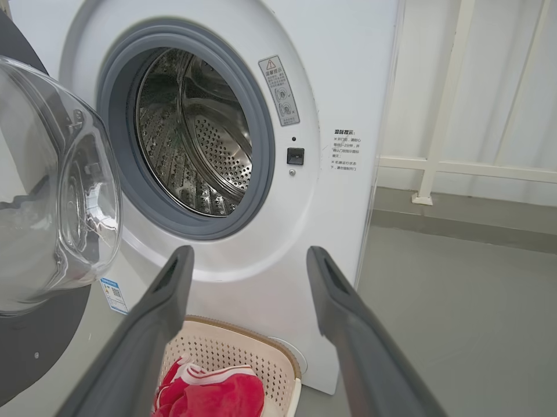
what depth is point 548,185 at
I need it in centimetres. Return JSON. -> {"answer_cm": 118.0}
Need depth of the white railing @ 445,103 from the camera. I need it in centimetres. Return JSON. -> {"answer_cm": 111.1}
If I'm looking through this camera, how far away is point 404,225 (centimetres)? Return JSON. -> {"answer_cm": 117.0}
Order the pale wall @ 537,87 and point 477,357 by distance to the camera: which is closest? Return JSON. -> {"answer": "point 477,357"}
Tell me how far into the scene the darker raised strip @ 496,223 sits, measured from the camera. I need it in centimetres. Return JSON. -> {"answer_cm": 108.4}
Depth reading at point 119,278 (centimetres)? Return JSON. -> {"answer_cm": 60.7}
